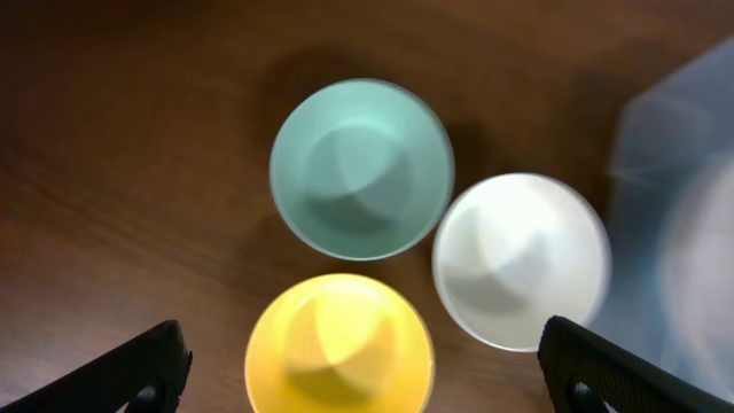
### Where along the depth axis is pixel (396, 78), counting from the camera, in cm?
30.0

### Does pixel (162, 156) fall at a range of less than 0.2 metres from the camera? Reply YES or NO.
NO.

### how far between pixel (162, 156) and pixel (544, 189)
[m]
0.291

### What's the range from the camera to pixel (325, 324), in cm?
28.3

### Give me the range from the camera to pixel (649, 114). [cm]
28.3

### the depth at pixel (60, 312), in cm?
27.4

